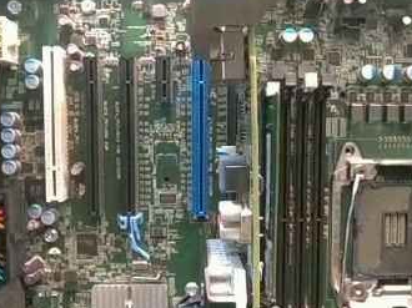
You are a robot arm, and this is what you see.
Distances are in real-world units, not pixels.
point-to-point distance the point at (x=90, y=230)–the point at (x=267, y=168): 0.11 m
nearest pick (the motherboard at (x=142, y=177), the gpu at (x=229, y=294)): The gpu
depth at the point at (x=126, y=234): 0.29 m
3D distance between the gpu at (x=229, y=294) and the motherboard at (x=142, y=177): 0.17 m
